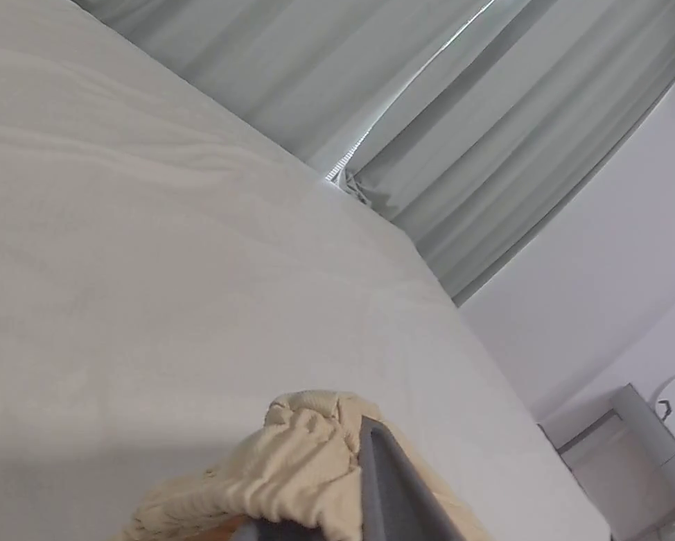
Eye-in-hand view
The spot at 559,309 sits 193.8 cm from the camera.
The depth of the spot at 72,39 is 53.9 cm.
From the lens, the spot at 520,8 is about 105.9 cm away.
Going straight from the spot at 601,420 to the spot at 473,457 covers 203.5 cm.
